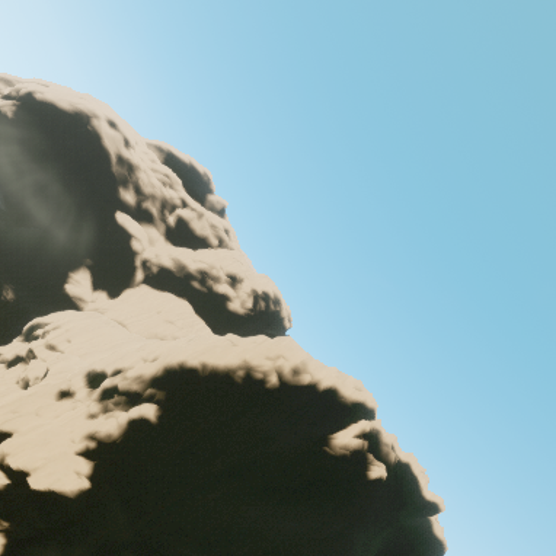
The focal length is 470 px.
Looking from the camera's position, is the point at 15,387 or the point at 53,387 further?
the point at 15,387

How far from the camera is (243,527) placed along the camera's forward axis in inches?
1188

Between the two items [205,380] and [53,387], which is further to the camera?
[53,387]

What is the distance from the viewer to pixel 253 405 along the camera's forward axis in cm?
3069

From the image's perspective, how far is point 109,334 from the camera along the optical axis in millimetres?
50118

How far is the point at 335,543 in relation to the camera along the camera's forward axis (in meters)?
30.8

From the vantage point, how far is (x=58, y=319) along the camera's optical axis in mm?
50305

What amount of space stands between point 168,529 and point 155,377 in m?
10.6

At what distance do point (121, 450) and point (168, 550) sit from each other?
8875 mm

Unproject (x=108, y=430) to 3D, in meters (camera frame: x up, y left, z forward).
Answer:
(-9.84, 10.96, 28.66)

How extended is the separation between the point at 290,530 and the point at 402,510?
34.7 feet

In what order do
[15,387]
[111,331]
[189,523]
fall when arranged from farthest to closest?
[111,331] → [15,387] → [189,523]

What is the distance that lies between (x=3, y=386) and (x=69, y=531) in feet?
56.9

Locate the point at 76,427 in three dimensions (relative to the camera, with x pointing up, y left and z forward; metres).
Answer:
(-10.12, 13.64, 29.90)

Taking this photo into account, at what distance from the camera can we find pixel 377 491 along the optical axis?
31.1 metres

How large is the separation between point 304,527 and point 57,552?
15.2 meters

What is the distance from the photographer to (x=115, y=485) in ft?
92.5

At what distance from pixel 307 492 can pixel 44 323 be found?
37941mm

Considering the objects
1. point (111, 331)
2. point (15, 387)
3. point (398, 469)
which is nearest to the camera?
point (398, 469)

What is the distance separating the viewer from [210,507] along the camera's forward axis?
99.8 feet

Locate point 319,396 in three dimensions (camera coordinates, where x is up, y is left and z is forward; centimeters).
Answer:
(-817, -269, 3145)

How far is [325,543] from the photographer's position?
3046 cm

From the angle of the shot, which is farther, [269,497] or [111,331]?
[111,331]
